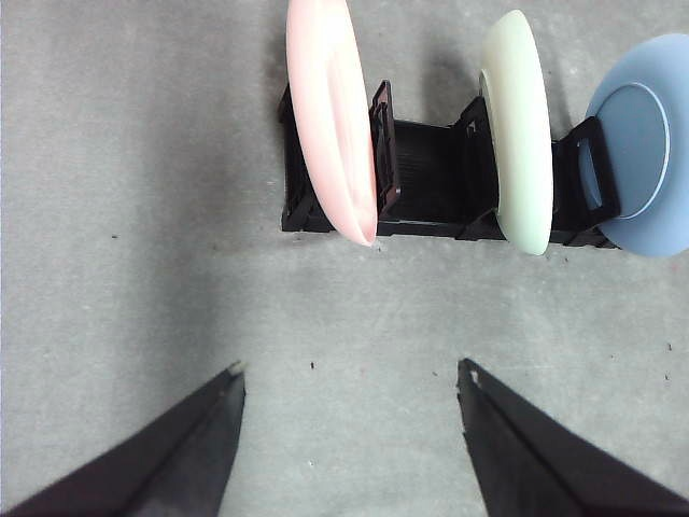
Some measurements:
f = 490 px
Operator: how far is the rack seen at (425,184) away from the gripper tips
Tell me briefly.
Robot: Estimated at 0.366 m.
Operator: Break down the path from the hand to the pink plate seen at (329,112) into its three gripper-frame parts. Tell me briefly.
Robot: 0.014 m to the left, 0.052 m up and 0.186 m forward.
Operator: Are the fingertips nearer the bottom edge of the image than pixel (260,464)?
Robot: No.
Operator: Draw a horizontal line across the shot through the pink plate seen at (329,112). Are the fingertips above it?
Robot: No.
